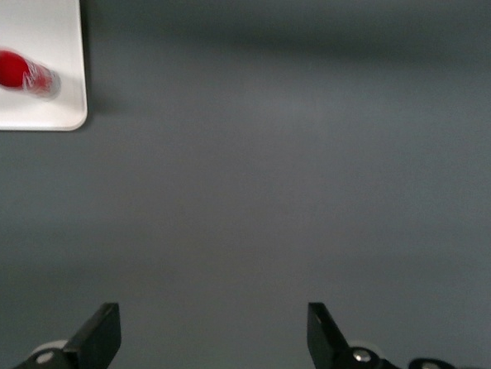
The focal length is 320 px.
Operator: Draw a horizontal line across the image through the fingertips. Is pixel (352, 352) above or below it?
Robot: Below.
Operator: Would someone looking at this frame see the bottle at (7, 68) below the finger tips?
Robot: No.
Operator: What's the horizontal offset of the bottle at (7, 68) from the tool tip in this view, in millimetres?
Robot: left 285
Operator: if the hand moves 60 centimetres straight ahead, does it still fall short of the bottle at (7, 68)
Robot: No.
